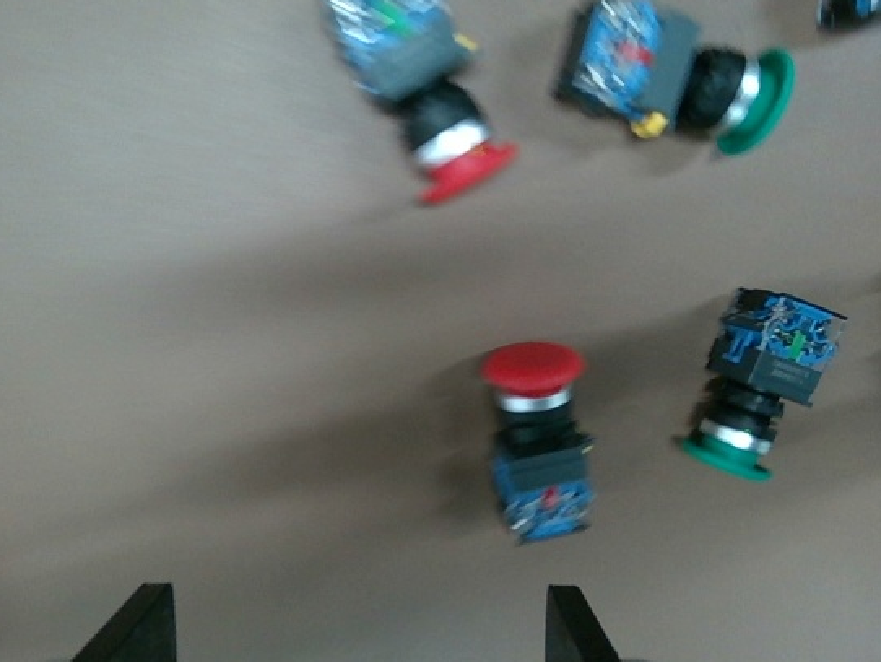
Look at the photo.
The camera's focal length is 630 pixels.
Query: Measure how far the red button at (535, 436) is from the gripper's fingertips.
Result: 11.5 cm
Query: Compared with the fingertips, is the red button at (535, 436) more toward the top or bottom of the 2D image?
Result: top
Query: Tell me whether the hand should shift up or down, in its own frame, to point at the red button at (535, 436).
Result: up
